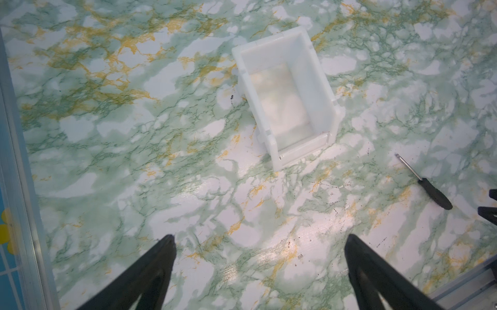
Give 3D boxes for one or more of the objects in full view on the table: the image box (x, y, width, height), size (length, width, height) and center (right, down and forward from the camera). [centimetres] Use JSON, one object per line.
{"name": "white plastic bin", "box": [232, 27, 107, 144], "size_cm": [17.5, 12.6, 7.9], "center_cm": [5.6, -7.8, 28.3]}

